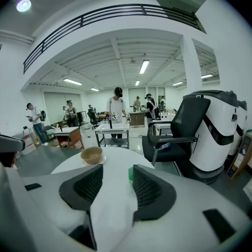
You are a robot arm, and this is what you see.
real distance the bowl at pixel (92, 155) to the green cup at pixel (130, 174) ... 0.29 metres
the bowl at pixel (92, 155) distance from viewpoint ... 0.38 metres
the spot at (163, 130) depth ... 1.36 metres
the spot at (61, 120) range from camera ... 3.53 metres
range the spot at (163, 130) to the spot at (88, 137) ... 2.82 metres
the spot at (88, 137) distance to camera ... 2.87 metres
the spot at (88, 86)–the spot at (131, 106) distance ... 3.60 metres
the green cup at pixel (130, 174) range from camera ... 0.18 metres
